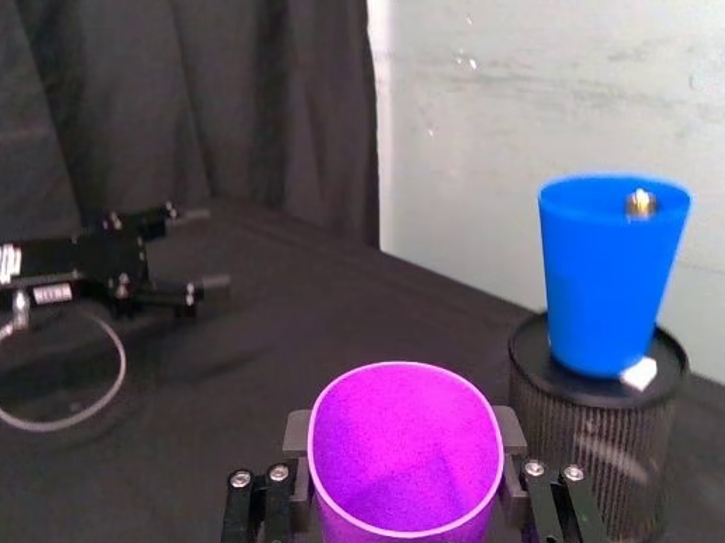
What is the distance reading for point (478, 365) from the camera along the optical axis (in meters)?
0.443

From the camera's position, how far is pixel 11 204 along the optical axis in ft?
2.355

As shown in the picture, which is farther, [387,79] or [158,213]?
[387,79]

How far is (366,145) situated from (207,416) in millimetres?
652

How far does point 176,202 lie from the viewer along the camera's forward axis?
0.867 metres

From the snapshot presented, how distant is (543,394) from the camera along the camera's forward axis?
26.1 centimetres

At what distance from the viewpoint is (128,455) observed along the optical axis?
1.210ft

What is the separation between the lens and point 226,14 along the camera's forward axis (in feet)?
2.613

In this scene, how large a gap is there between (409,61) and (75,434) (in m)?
0.748

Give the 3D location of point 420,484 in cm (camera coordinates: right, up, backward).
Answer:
(1.8, -6.7, -17.5)

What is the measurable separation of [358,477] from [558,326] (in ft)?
0.443

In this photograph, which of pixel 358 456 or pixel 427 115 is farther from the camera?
pixel 427 115

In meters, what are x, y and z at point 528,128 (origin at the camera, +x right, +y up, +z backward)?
(0.237, 0.204, -0.780)

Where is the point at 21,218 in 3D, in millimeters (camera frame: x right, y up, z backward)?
(-456, 72, -730)

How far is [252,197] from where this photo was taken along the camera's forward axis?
93.4 cm

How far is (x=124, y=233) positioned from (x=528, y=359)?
0.940ft

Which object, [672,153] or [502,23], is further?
[502,23]

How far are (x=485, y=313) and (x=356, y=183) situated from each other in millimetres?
519

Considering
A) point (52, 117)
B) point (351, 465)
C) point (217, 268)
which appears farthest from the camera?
point (52, 117)

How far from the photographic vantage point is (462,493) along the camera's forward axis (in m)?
0.167

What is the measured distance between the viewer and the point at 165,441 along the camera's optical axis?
0.380 m

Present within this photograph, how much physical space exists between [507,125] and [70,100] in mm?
608

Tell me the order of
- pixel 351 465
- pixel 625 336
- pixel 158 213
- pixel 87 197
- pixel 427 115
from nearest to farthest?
pixel 351 465 → pixel 625 336 → pixel 158 213 → pixel 87 197 → pixel 427 115
